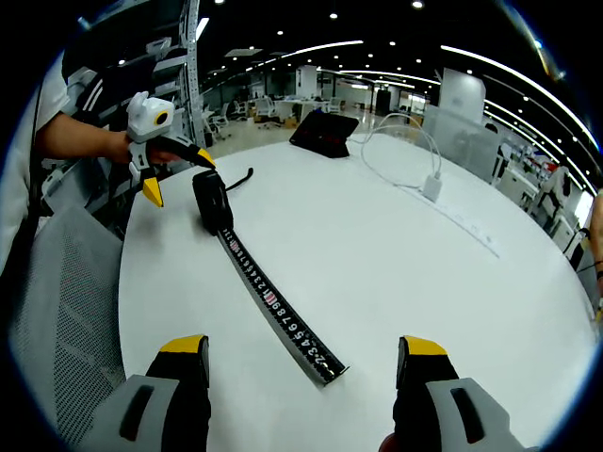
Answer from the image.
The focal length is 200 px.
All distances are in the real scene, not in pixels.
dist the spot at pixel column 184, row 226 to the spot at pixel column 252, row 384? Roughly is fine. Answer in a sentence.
I'd say 278 millimeters.
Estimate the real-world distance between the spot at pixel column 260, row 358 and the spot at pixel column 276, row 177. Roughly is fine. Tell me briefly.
Roughly 368 millimeters.
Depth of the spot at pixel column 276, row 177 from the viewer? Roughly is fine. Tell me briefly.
About 429 millimeters.
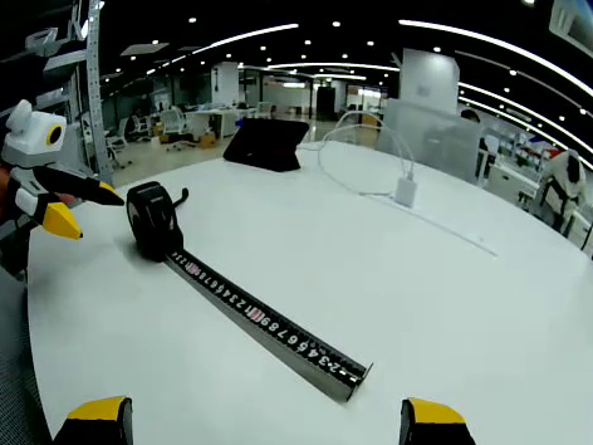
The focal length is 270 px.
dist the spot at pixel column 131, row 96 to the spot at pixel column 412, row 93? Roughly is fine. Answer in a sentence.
I'd say 5839 millimeters.
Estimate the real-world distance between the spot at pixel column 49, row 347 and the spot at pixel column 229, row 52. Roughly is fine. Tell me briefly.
Roughly 6521 millimeters.
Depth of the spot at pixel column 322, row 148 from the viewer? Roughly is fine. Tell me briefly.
About 893 millimeters.
